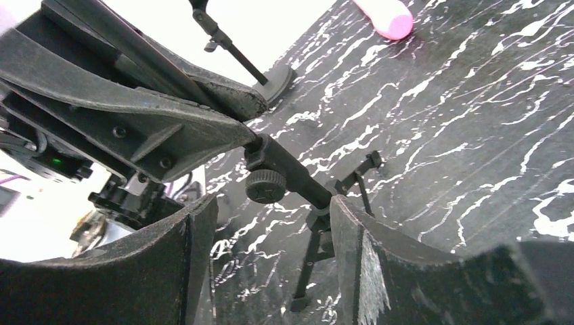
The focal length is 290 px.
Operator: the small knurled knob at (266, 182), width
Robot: 21 mm
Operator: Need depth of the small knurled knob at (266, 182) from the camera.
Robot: 152 mm
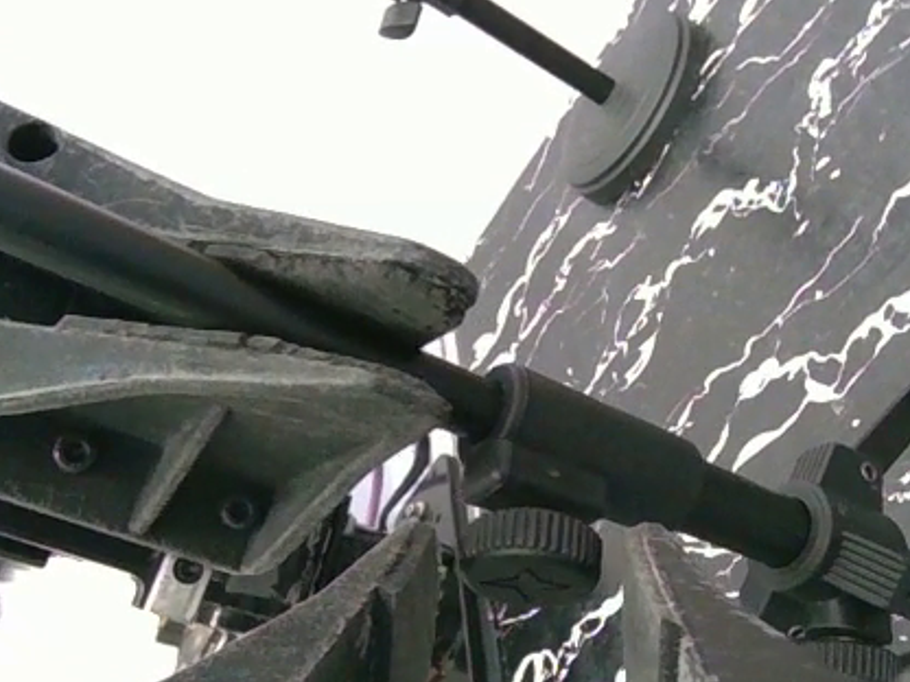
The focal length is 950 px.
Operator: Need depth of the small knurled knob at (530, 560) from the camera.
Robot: 140 mm
